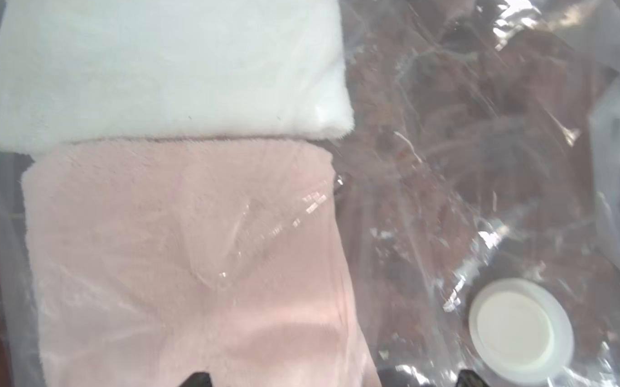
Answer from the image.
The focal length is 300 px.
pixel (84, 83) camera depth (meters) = 0.16
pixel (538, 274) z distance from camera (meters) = 0.20
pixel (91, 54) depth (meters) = 0.16
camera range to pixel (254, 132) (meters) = 0.17
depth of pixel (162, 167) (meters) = 0.16
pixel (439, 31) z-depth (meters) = 0.23
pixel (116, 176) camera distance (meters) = 0.15
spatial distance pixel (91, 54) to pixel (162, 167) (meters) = 0.06
